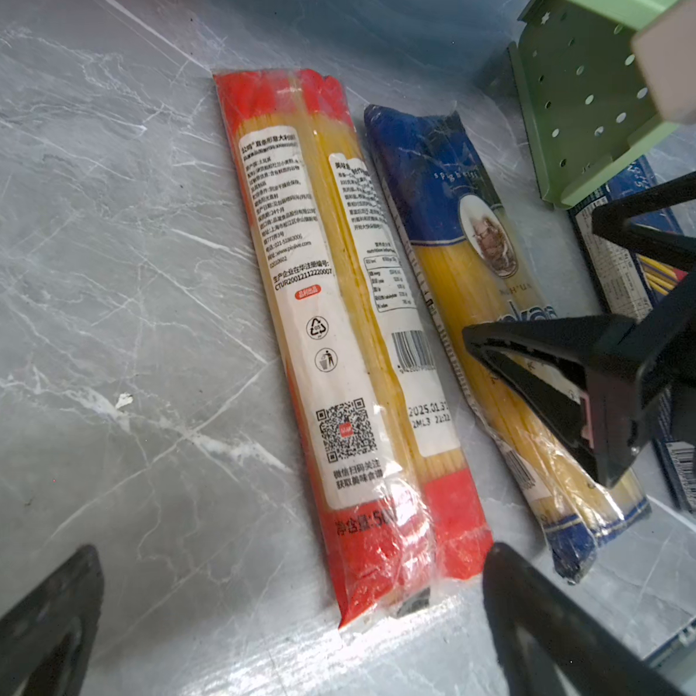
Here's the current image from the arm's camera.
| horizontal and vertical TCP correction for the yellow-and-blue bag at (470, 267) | Right 0.106 m; up 0.022 m |
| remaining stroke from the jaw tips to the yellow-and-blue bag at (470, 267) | 0.162 m |
